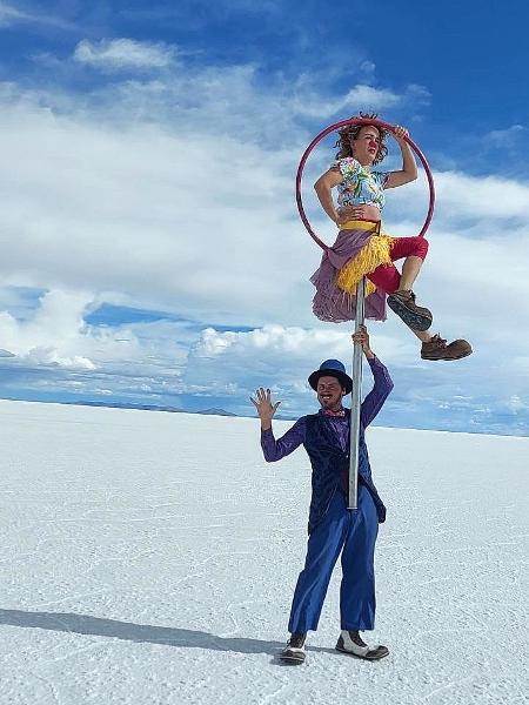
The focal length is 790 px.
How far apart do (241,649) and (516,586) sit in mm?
2085

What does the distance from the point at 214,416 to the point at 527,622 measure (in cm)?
3308

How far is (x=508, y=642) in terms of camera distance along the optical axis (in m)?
3.78

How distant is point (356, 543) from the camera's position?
3441mm

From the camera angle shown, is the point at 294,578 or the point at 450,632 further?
the point at 294,578

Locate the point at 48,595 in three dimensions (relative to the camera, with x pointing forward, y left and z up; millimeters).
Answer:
(4207, 1142, -1285)

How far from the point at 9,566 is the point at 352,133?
316 centimetres

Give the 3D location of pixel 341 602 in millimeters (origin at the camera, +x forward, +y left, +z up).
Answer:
(3506, -340, -1102)

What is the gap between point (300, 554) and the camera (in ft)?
17.7

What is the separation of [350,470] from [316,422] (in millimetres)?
280

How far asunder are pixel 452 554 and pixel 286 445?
8.56 ft

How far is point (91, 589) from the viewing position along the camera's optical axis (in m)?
4.35

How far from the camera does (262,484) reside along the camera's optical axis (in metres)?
8.69

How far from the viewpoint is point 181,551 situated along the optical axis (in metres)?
5.29

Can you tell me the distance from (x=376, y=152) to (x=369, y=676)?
2.23m

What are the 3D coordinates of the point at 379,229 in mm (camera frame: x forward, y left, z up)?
(3336, -481, 516)

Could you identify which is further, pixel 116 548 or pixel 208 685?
pixel 116 548

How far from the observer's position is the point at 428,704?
3.00 metres

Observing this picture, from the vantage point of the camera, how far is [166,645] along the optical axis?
3.51m

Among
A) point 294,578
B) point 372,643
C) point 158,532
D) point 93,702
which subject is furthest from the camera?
point 158,532

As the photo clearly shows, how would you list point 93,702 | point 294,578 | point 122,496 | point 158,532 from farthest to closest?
1. point 122,496
2. point 158,532
3. point 294,578
4. point 93,702

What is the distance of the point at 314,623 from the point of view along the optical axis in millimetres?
3377

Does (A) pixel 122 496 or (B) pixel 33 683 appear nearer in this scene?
(B) pixel 33 683
